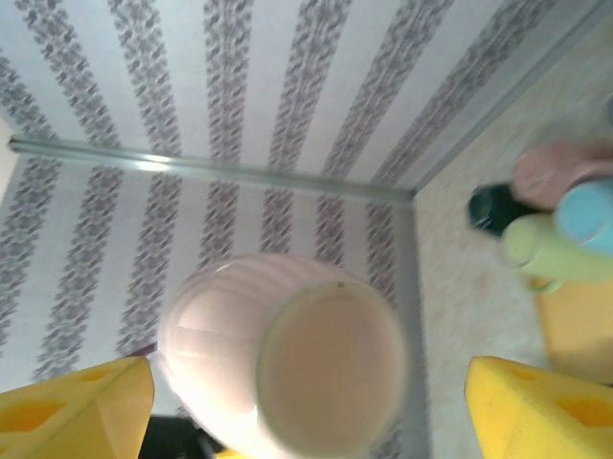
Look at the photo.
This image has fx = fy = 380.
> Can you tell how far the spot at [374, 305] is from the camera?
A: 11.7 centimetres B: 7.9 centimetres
A: 11.7 centimetres
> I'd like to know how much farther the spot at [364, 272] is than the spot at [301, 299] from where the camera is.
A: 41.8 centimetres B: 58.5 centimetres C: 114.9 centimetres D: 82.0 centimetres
D: 82.0 centimetres
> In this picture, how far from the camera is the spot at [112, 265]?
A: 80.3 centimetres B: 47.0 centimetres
A: 80.3 centimetres
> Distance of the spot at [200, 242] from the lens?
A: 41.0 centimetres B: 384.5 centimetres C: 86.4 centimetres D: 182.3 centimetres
C: 86.4 centimetres
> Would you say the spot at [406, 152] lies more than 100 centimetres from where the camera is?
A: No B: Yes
A: No
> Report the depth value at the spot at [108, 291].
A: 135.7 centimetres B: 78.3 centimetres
B: 78.3 centimetres
